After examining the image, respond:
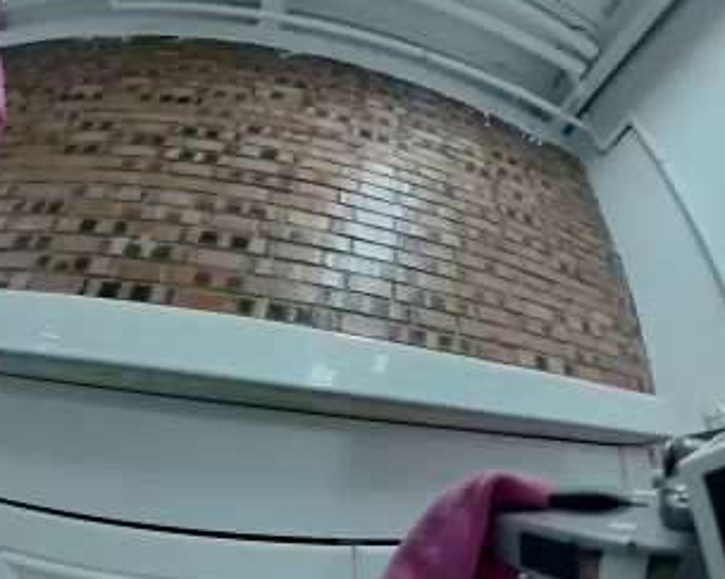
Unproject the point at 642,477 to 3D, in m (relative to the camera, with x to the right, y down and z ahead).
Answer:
(0.311, 0.189, 0.288)

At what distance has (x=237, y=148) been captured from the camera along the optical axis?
1.147 meters

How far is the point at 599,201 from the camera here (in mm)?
1638

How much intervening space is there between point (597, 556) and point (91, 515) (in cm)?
30.2

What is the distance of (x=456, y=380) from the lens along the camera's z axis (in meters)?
0.261

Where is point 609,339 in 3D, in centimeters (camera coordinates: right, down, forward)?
(87.3, 13.5, 111.1)

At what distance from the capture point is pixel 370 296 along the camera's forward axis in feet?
3.087

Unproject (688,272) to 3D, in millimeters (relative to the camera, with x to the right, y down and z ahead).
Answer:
(1206, -145, 1088)

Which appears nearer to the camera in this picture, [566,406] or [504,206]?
[566,406]

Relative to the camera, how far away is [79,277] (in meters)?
0.800

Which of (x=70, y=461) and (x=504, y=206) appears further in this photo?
(x=504, y=206)

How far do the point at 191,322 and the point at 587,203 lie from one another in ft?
5.997

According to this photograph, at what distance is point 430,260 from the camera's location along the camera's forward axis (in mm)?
1063

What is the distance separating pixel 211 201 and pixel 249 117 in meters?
0.430

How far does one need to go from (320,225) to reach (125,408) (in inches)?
33.41

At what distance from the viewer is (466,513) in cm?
15.1

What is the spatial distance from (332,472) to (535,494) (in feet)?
0.474

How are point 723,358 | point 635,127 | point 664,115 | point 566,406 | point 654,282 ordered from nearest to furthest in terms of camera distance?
point 566,406
point 723,358
point 654,282
point 664,115
point 635,127

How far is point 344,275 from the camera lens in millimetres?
960

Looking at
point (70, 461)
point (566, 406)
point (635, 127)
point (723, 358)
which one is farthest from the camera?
point (635, 127)

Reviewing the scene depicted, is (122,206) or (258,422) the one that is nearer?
(258,422)

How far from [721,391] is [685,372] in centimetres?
15.6

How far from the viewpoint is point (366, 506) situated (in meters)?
0.227
